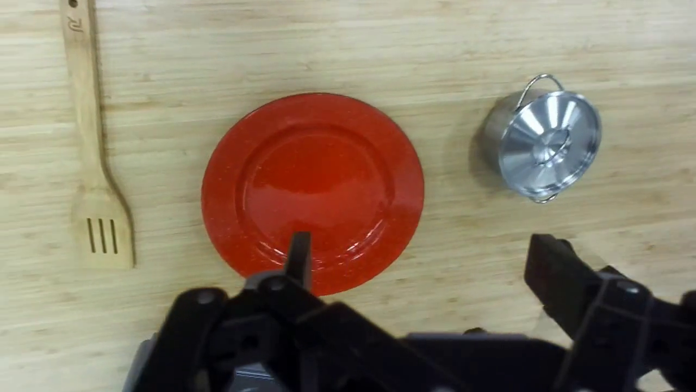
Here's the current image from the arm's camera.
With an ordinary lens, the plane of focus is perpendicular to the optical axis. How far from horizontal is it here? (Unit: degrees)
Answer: 27 degrees
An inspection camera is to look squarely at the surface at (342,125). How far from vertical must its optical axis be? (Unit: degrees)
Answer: 21 degrees
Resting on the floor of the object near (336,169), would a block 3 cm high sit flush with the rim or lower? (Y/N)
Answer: N
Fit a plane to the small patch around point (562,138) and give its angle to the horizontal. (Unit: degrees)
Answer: 1 degree
